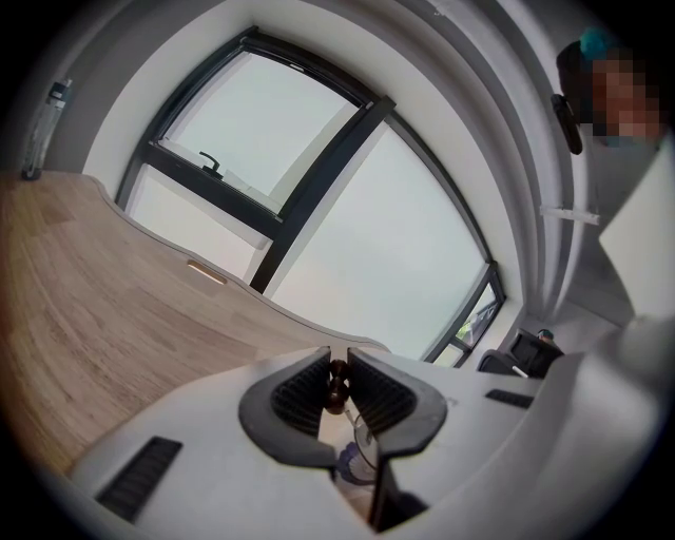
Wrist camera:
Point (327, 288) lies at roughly 0.894m from the camera.
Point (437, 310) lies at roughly 1.227m from the camera.
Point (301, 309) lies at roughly 0.888m from the camera.
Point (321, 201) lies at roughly 0.752m from the camera.
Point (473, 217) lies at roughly 0.992m from the camera.
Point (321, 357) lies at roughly 0.083m from the camera.
